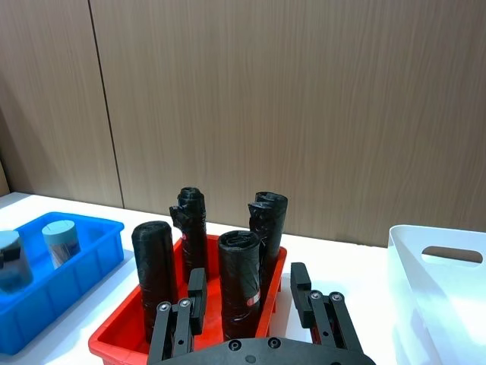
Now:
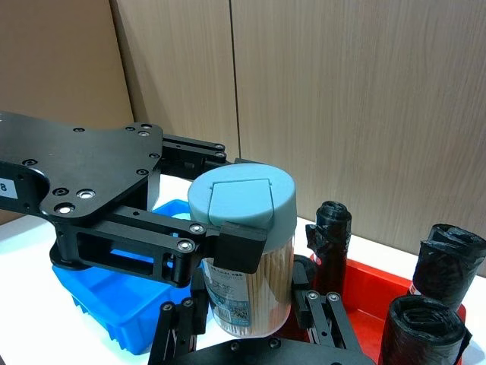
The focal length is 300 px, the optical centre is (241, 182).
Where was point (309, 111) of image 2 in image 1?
[174, 124]
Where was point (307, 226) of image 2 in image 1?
[170, 208]
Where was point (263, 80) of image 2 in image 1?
[132, 99]
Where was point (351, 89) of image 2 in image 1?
[204, 105]
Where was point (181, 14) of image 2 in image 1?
[45, 37]
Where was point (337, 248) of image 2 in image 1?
[196, 222]
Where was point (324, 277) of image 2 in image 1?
[191, 249]
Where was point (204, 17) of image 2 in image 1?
[71, 41]
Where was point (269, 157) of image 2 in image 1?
[145, 167]
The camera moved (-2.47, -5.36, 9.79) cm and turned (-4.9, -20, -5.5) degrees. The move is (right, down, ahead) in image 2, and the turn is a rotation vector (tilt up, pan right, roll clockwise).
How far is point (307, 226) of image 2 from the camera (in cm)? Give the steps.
In image 1: (170, 208)
Lens distortion: small
With the camera's turn undone = (170, 208) rotated by (4.9, 20, 5.5) degrees = (275, 180)
Shift in y = 180 - 226 = -46 px
Pixels from centre = 180 - 182 = -2 px
Depth = (focal length × move down - pixels from centre × move ahead) / shift = (300 × (-5.36) - (-2) × 9.79) / (-46) = (-1608 - (-19.58)) / (-46) = -1588.42 / (-46) = 34.5 cm
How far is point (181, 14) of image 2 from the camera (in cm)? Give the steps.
In image 1: (45, 37)
Lens distortion: small
With the camera's turn undone = (45, 37) rotated by (4.9, 20, 5.5) degrees = (179, 15)
Shift in x = 179 - 181 = -2 px, too small to triangulate
Depth by eye ≈ 62.3 cm
